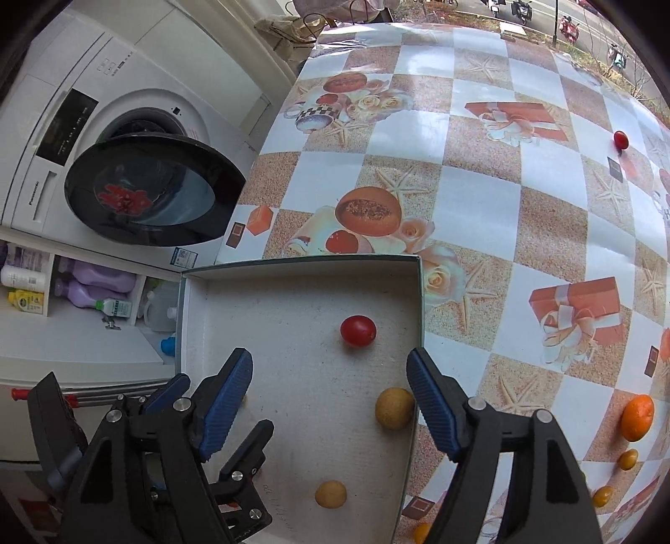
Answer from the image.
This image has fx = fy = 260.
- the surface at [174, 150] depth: 0.339 meters
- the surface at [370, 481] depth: 0.154 meters
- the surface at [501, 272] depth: 0.148 meters
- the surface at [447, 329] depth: 0.159 meters
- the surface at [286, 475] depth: 0.179 meters
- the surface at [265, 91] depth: 0.793 meters
